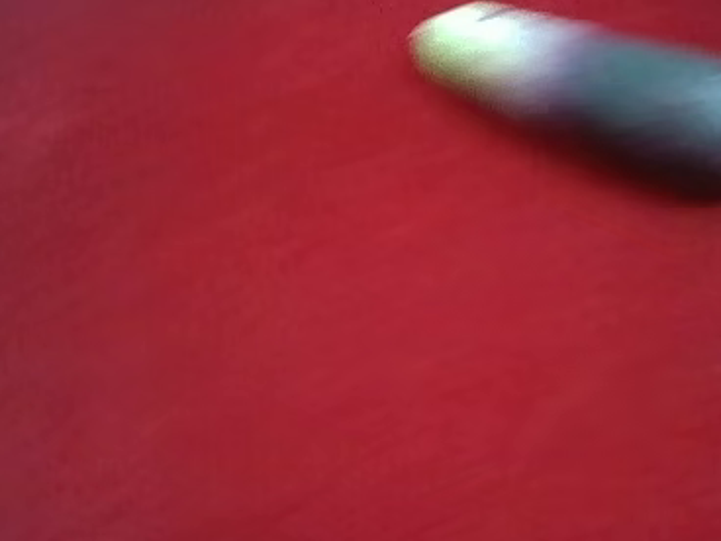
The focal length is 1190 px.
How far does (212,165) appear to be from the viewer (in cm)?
49.1

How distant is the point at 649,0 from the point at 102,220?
0.817 feet

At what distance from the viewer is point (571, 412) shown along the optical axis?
415 mm

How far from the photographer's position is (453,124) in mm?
490

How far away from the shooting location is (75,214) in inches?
19.03

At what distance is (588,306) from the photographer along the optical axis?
43.7cm

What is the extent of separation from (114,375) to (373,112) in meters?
0.151

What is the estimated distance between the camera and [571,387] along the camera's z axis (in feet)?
1.378

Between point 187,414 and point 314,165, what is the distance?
0.386 ft

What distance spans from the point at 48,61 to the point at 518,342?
244 millimetres

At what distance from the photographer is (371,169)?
1.581 feet

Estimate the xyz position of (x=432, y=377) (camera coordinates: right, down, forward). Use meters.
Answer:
(0.026, 0.039, 0.428)

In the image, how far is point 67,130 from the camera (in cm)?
50.7

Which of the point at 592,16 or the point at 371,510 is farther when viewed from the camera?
the point at 592,16

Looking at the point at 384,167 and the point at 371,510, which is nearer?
the point at 371,510

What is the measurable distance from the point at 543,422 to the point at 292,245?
0.121 metres

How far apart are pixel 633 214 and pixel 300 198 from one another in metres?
0.131

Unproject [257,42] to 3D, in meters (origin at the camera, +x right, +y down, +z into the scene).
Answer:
(-0.044, -0.099, 0.526)

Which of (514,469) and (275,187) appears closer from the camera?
(514,469)

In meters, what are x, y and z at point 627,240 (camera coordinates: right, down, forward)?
(0.102, -0.012, 0.451)

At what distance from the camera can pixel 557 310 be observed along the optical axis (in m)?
0.438
